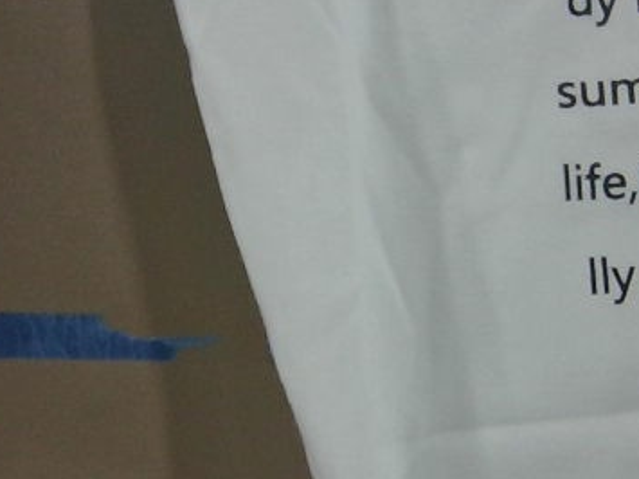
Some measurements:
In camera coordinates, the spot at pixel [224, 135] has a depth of 17.6 centimeters.
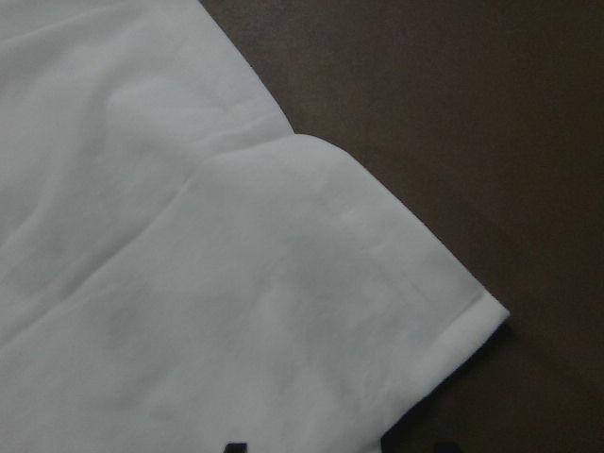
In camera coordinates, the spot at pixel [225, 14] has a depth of 21.7 centimeters.
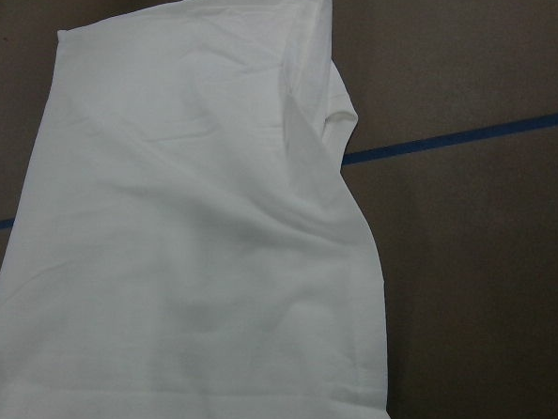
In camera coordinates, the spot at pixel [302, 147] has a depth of 36.7 centimeters.
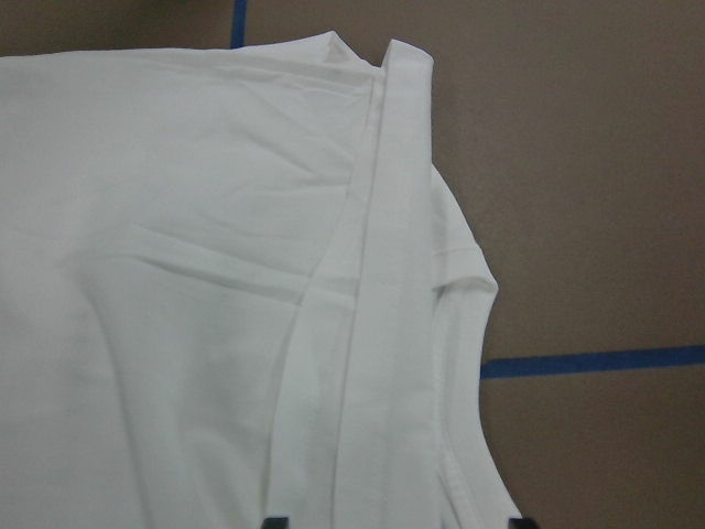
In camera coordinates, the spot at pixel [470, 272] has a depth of 28.0 centimeters.
